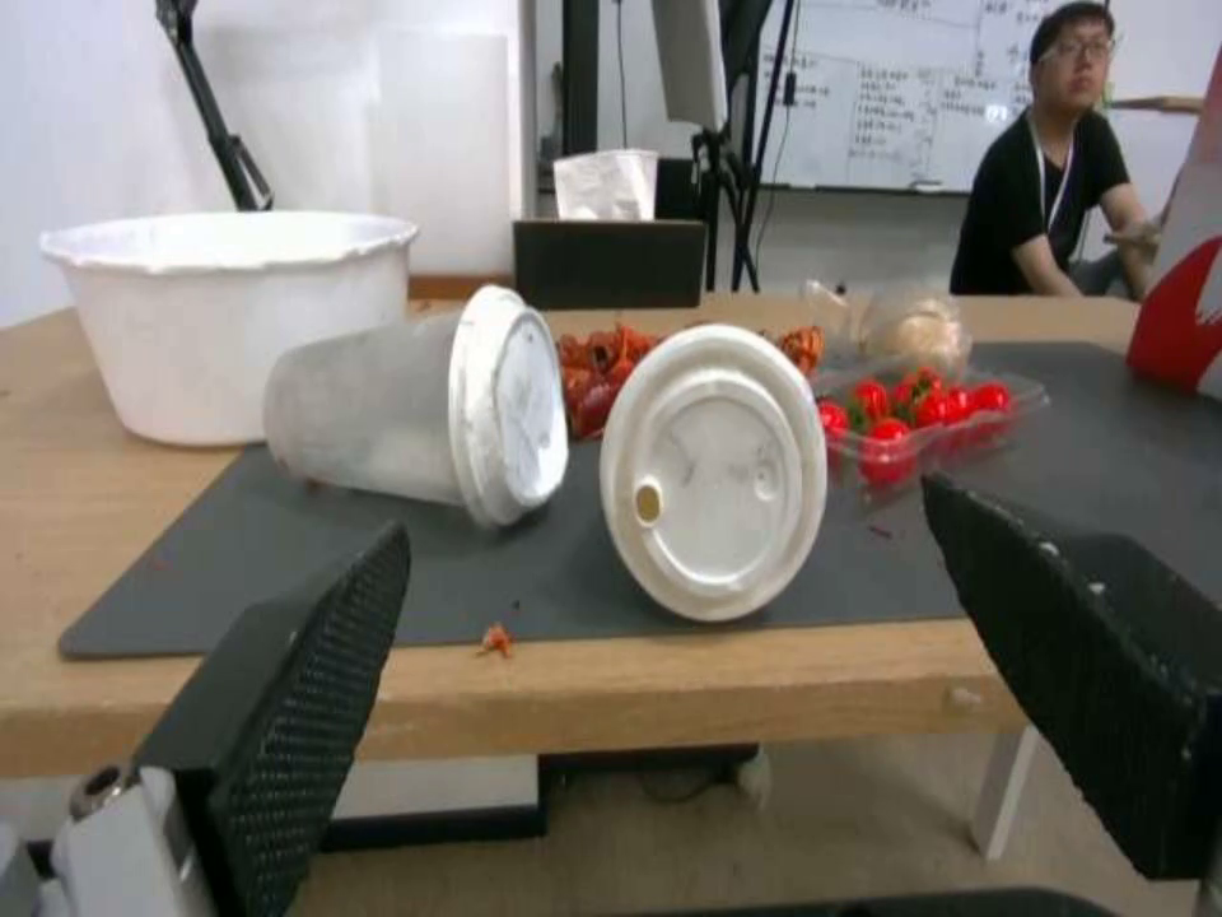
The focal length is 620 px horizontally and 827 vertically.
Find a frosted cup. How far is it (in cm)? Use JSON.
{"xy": [439, 409], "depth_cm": 27.4}
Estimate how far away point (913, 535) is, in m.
0.323
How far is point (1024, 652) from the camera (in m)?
0.088
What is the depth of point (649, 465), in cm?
23.7
